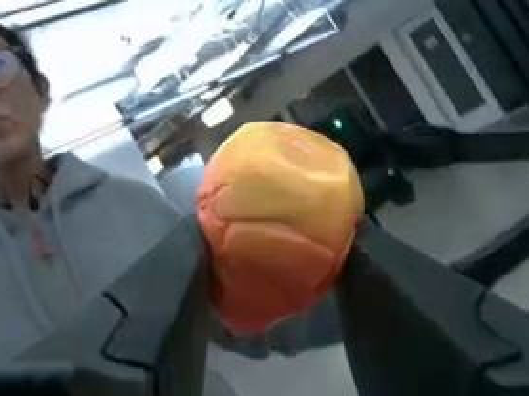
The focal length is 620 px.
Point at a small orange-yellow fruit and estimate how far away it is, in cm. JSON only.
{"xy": [277, 194], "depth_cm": 8.9}
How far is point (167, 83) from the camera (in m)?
4.737
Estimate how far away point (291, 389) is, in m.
3.586
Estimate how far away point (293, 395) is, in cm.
347.6
